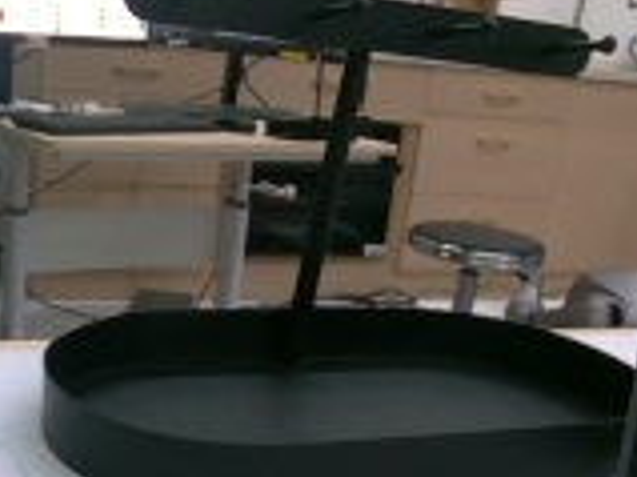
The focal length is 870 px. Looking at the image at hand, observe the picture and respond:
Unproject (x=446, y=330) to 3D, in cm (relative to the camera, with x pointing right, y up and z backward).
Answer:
(7.1, -5.4, -52.4)

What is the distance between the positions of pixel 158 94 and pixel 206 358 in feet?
7.483

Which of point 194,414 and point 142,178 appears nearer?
point 194,414

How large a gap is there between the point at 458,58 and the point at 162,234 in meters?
1.691

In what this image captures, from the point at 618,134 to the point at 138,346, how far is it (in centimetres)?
323.0

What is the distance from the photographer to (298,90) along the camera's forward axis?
283.2 cm

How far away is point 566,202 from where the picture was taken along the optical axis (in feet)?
11.187

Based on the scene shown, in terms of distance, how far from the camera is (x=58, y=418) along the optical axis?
0.330 m

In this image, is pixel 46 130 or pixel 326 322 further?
pixel 46 130

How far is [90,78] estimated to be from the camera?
8.353 feet

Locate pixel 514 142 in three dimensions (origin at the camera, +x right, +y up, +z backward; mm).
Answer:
(655, 324, -3259)

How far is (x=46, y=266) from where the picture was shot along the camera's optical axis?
189.1 cm

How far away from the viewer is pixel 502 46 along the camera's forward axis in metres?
0.464

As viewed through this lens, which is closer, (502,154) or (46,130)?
(46,130)

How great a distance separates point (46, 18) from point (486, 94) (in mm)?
1814

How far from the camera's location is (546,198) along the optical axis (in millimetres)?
3366

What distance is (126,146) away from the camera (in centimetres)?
150.7

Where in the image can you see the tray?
[334,422]
